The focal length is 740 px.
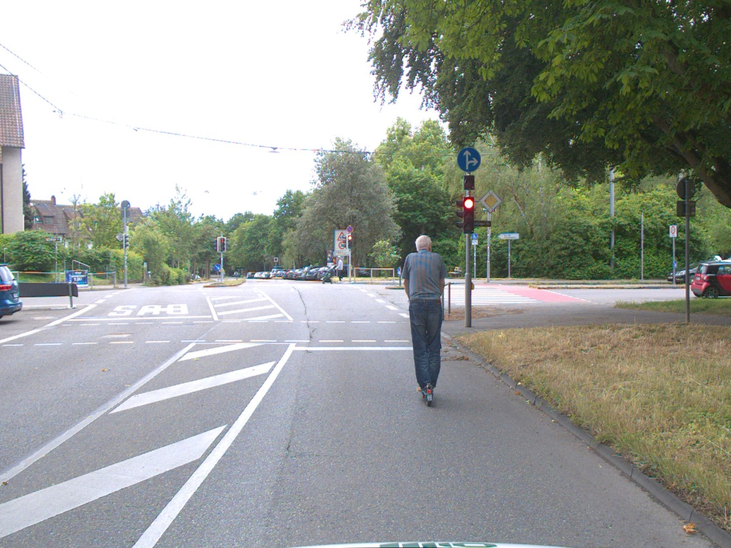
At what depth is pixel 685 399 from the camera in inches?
265

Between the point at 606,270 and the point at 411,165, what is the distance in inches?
1049

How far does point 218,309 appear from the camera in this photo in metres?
24.6

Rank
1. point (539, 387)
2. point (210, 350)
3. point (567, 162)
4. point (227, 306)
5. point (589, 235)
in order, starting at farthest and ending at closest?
1. point (589, 235)
2. point (227, 306)
3. point (567, 162)
4. point (210, 350)
5. point (539, 387)

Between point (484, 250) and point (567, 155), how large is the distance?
2909 cm

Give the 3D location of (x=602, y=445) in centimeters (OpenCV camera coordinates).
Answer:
(202, 139, 621)

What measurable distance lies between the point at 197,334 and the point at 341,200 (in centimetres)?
4183

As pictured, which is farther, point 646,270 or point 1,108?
point 1,108

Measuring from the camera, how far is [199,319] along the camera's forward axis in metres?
20.9

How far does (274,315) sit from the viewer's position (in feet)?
72.3

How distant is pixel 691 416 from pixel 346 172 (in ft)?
171

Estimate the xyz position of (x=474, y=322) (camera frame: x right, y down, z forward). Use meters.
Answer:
(2.91, 1.23, 19.59)

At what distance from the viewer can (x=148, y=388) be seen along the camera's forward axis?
959 centimetres

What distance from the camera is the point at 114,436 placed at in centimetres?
687

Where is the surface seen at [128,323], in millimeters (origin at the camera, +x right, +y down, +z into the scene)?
(-6370, 1260, 20148)

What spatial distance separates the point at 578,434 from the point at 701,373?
185 centimetres

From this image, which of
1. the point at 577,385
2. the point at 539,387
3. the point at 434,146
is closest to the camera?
the point at 577,385

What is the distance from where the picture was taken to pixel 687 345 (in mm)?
10588

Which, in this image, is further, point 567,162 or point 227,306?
point 227,306

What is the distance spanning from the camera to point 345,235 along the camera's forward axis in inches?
2348

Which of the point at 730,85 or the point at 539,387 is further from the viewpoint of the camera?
the point at 730,85

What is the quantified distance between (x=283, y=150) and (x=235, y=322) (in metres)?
15.9

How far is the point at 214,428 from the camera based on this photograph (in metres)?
7.20
